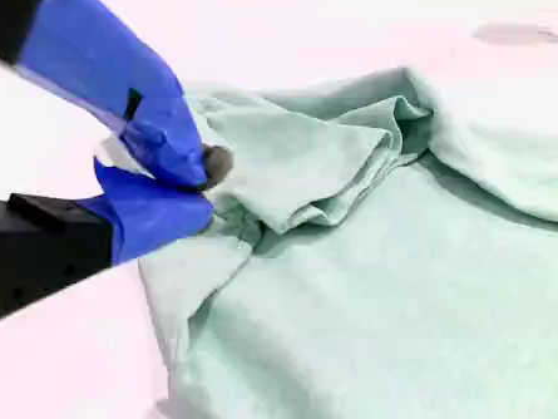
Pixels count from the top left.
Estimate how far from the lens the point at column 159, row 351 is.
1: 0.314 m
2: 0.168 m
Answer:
2: 0.168 m
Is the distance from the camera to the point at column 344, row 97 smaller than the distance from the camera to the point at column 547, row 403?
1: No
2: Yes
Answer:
1: No
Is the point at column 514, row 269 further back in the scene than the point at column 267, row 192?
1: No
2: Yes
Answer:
1: No
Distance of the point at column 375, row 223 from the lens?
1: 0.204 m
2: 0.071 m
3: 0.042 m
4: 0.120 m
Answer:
1: 0.204 m
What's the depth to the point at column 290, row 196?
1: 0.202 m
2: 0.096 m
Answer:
1: 0.202 m
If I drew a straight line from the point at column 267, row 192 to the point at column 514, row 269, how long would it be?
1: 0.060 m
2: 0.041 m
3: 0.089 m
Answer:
3: 0.089 m
